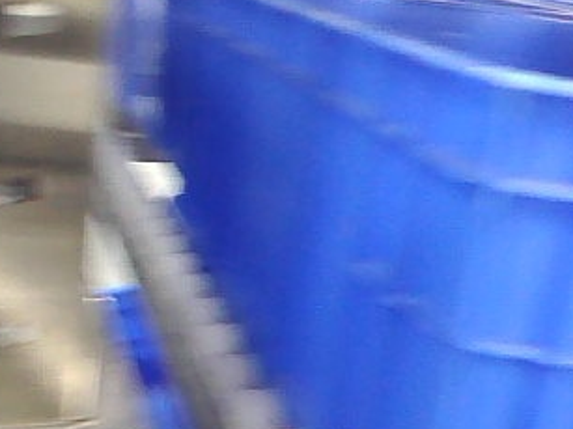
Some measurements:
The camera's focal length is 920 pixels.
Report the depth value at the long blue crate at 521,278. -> 28.4 centimeters
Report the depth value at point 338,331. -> 35.8 centimeters
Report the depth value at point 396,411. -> 31.4 centimeters
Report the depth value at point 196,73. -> 57.3 centimeters
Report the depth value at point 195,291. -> 52.6 centimeters
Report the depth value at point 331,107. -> 36.8 centimeters
